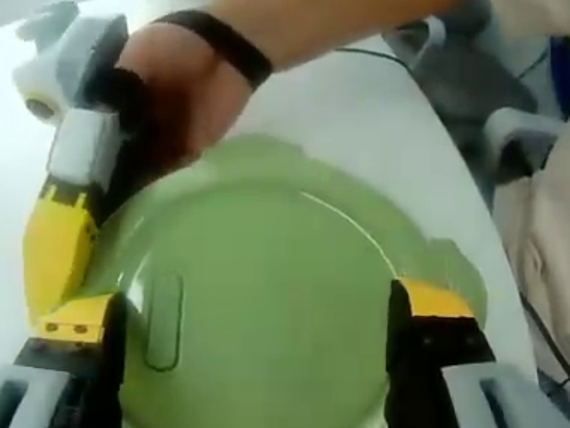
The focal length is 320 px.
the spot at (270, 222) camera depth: 15.4 cm
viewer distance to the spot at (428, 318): 9.7 cm
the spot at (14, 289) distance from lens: 17.0 cm
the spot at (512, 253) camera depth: 31.3 cm
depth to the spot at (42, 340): 7.1 cm
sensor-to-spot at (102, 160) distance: 12.0 cm
